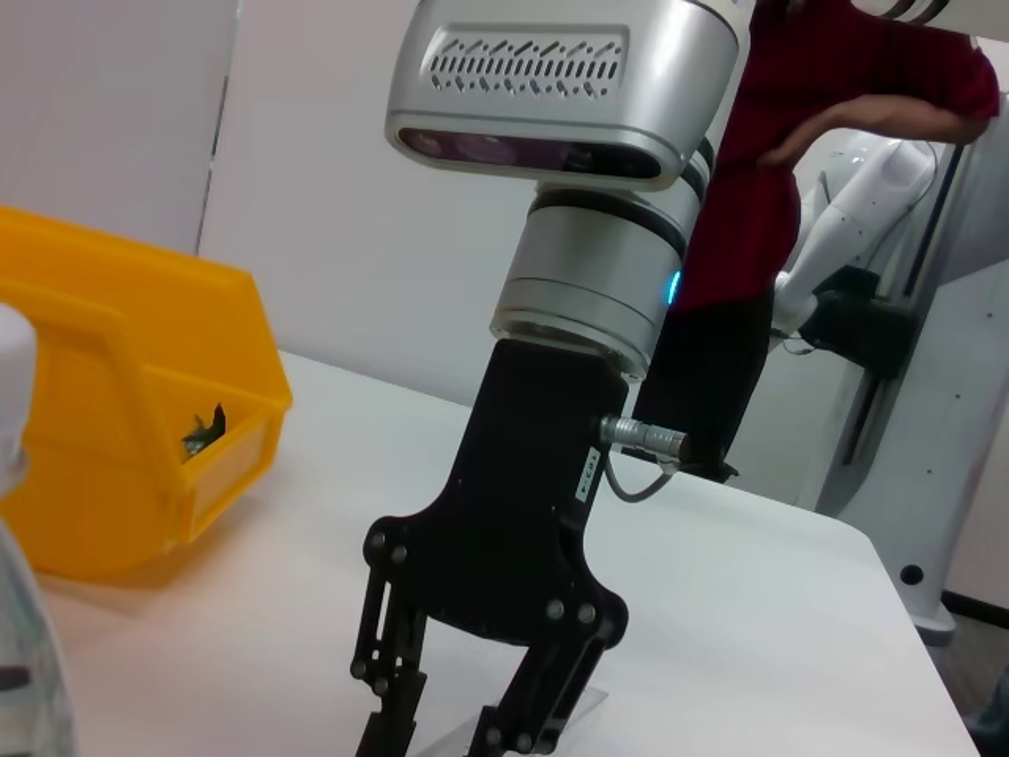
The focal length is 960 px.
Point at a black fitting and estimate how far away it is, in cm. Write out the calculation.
Location: (891, 316)
Opposite edges: (815, 296), (914, 344)
Apparent span = sqrt((914 - 815)^2 + (344 - 296)^2) = 110 px
True span ≈ 22.0 cm
Depth = focal length * true span / apparent span = 960 * 22.0 / 110 = 192.0 cm
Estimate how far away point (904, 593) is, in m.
1.984
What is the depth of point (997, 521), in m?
2.745
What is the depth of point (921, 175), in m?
1.714
